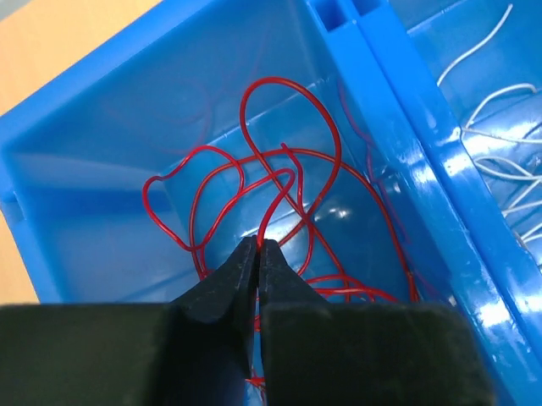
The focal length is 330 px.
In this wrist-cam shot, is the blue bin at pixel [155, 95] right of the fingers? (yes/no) No.
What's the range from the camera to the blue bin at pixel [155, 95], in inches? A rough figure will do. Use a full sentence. The blue bin at pixel [155, 95] appears at a camera distance of 5 inches.
